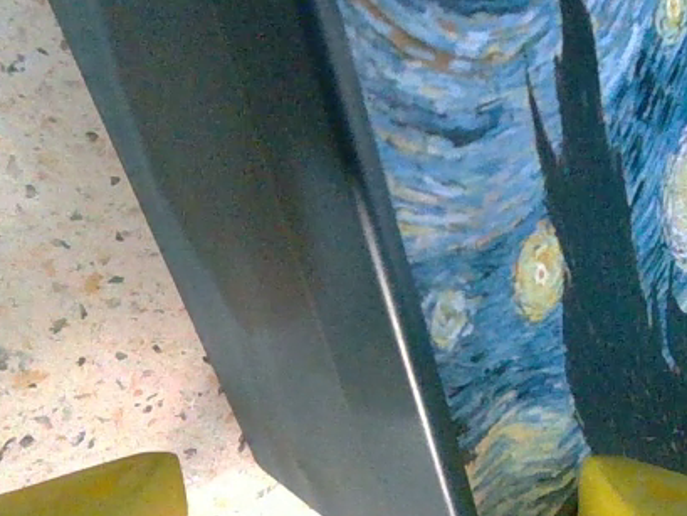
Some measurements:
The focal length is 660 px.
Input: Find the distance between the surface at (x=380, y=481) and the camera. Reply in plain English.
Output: The depth of the surface at (x=380, y=481) is 8.9 cm.
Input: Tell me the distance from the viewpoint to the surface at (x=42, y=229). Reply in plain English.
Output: The surface at (x=42, y=229) has a depth from the camera of 11.3 cm.
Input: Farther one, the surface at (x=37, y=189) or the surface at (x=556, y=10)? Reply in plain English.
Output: Of the surface at (x=37, y=189) and the surface at (x=556, y=10), the one sitting further away is the surface at (x=37, y=189).
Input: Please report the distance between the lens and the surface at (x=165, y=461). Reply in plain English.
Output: The estimated depth of the surface at (x=165, y=461) from the camera is 8.8 cm.
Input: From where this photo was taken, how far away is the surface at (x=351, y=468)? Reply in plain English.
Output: The distance from the camera to the surface at (x=351, y=468) is 9.7 cm.
